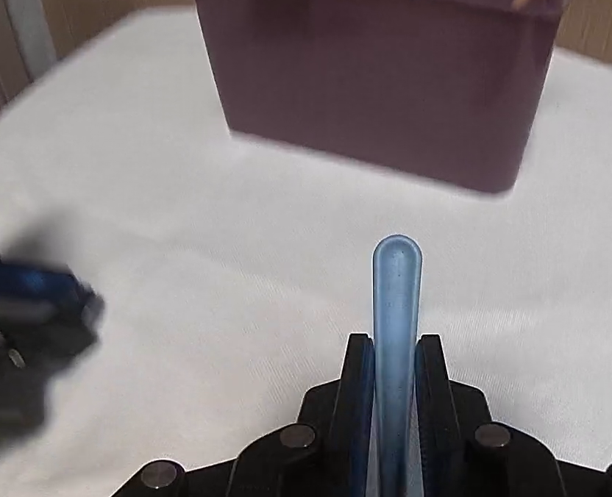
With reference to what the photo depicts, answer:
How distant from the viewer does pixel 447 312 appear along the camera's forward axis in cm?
17.7

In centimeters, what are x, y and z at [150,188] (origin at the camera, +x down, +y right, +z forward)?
(-3.3, -9.1, 25.1)

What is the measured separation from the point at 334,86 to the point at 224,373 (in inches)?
5.53

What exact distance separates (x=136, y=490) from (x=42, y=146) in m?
0.314

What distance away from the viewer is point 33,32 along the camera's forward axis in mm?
561

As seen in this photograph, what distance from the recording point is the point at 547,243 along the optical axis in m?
0.192

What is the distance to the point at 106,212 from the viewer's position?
0.242 metres

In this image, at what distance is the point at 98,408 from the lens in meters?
0.165

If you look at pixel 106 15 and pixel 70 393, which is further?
pixel 106 15

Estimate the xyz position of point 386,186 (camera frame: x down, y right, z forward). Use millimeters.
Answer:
(-32, 41, 230)

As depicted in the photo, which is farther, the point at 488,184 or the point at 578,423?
the point at 488,184

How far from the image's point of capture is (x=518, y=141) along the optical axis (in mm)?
190

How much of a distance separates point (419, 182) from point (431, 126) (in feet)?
0.118

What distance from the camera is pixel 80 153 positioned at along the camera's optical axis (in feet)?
0.943

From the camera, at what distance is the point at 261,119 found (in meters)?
0.254

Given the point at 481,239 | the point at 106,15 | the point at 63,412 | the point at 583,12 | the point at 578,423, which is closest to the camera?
the point at 578,423

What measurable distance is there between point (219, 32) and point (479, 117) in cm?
14.1

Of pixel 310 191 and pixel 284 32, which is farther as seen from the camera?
pixel 310 191

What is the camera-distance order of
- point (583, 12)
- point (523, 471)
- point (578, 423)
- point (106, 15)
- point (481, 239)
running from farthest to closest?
point (106, 15)
point (583, 12)
point (481, 239)
point (578, 423)
point (523, 471)

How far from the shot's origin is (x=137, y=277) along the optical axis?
208 millimetres

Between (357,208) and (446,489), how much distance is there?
16.5 cm

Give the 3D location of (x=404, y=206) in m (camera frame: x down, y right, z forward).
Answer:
(-0.020, 0.048, 0.218)

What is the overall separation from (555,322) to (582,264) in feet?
0.123
